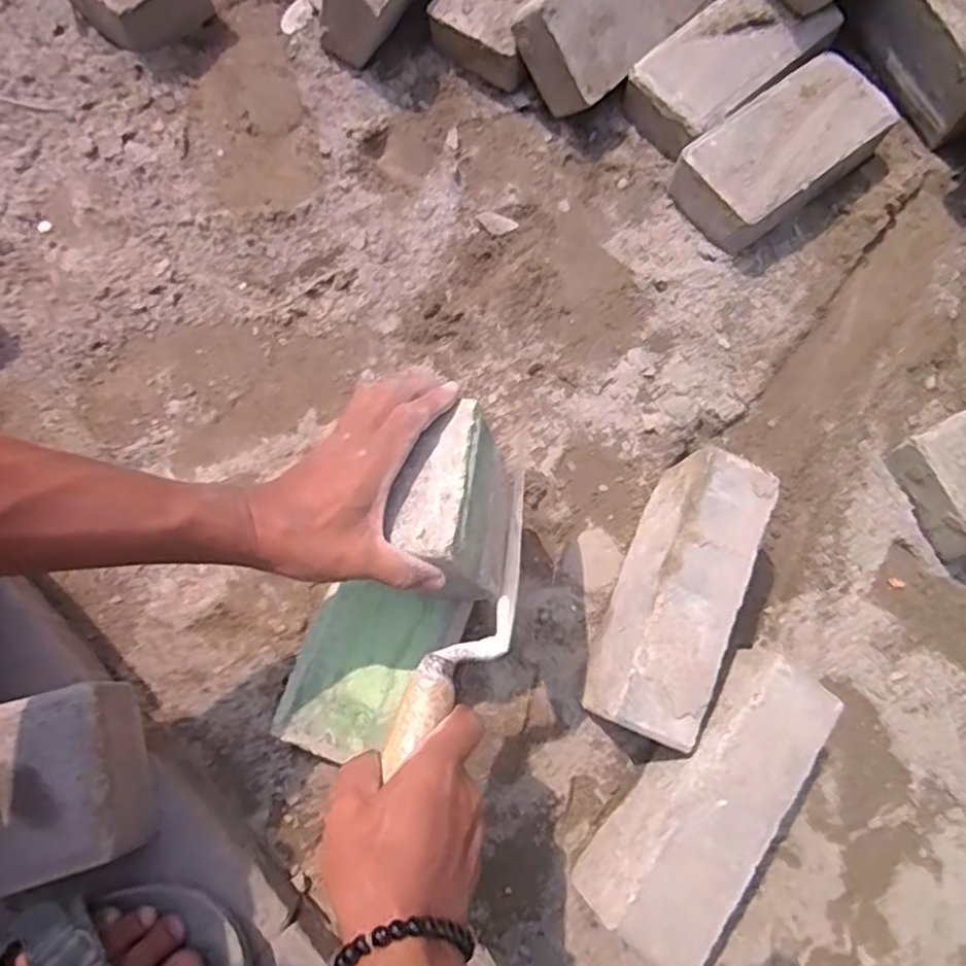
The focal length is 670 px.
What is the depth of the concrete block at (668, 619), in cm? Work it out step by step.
Opposite edges: (728, 451), (630, 731)
Actual size: about 23.4 cm
Size in the image = sqrt((728 - 630)^2 + (731 - 451)^2) = 297 px
Distance from the camera = focal length * actual size / size in the image = 670 * 23.4 / 297 = 52.8 cm
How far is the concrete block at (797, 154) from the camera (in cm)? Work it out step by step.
Opposite edges: (687, 218), (872, 83)
Actual size: about 23.4 cm
Size in the image = sqrt((872 - 687)^2 + (218 - 83)^2) = 229 px
Distance from the camera = focal length * actual size / size in the image = 670 * 23.4 / 229 = 68.5 cm
